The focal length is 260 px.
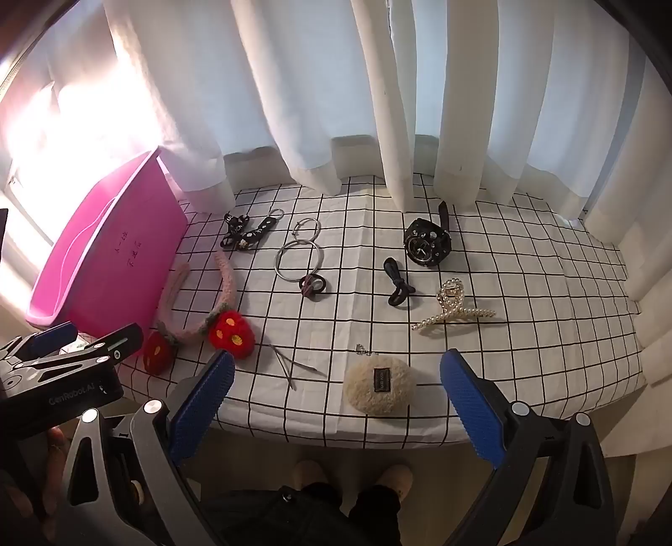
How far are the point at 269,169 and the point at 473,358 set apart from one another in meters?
0.48

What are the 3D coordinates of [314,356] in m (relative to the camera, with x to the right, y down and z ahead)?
(-0.028, 0.084, 0.306)

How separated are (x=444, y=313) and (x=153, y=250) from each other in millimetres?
451

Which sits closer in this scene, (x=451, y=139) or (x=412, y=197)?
(x=451, y=139)

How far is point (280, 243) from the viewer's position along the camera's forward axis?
0.40m

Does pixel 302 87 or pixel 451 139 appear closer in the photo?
pixel 302 87

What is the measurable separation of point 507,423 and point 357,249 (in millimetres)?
332

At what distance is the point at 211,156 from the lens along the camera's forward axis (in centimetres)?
37.8

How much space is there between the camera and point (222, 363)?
0.10 meters

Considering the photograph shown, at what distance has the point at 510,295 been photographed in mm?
309

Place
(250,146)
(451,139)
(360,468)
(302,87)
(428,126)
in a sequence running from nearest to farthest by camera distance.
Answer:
(302,87)
(451,139)
(428,126)
(250,146)
(360,468)

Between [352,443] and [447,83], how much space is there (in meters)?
0.47

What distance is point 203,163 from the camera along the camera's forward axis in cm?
37.9

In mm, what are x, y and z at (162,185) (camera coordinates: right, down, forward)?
(-315, -183, 363)

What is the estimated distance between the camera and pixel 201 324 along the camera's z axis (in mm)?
310

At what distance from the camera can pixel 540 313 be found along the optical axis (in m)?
0.29

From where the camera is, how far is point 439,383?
0.27 m
